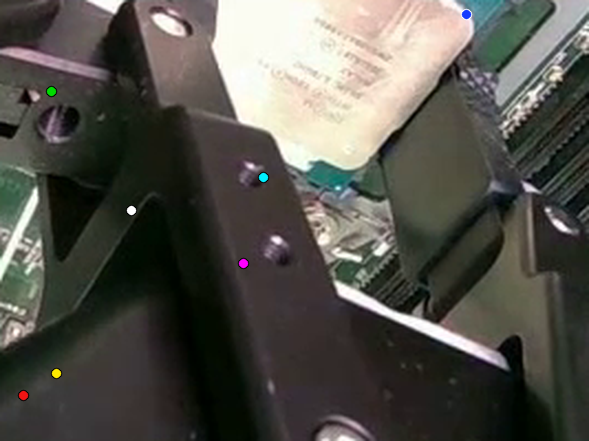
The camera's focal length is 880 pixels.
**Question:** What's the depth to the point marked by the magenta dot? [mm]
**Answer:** The camera is separated from the point marked by the magenta dot by 75mm.

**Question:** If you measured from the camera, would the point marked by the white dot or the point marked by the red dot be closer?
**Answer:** Looking at the point marked by the white dot and the point marked by the red dot, what sits nearer the lens is the point marked by the red dot.

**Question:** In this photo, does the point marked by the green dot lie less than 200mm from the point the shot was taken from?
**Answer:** yes

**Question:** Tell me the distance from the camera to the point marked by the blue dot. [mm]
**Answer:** From the lens, the point marked by the blue dot is about 141mm away.

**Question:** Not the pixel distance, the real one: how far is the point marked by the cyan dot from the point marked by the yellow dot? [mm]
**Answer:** The point marked by the cyan dot and the point marked by the yellow dot sit about 28mm from each other.

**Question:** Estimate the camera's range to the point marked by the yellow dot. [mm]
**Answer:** The point marked by the yellow dot sits 66mm from the camera.

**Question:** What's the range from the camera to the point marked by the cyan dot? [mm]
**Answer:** Relative to the camera, the point marked by the cyan dot sits at a depth of 85mm.

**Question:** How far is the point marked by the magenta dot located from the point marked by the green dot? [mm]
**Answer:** Measured in 3D, the distance from the point marked by the magenta dot to the point marked by the green dot is 40mm.

